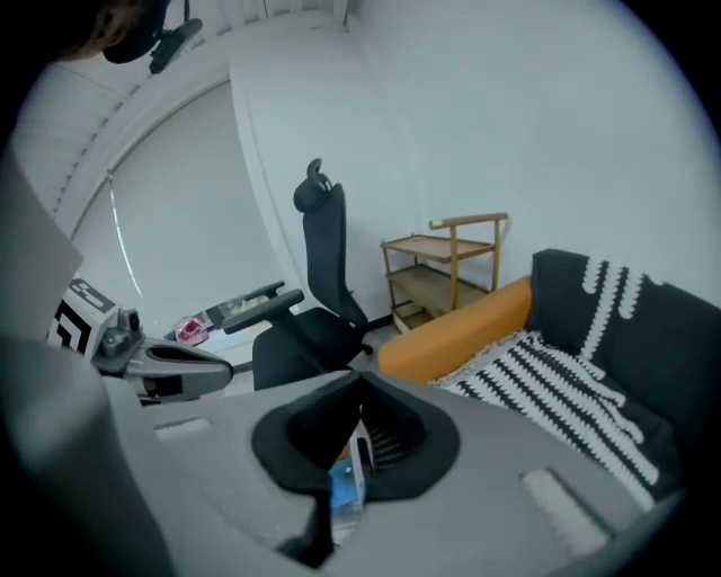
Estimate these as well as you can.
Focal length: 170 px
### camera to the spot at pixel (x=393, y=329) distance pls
49.6 inches

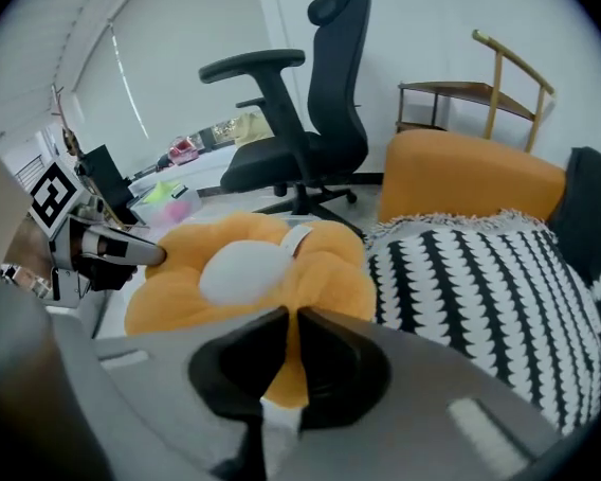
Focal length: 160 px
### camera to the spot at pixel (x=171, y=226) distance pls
48.1 inches

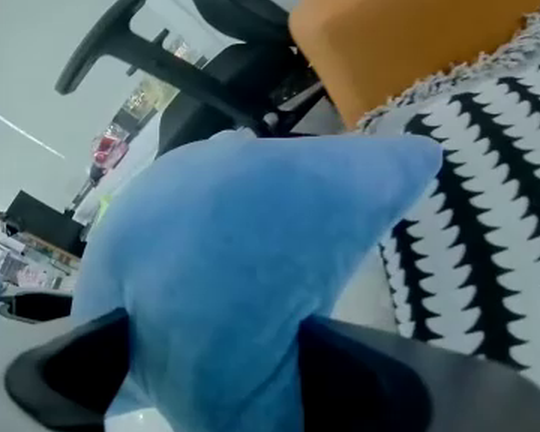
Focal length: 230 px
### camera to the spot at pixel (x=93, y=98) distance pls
45.2 inches

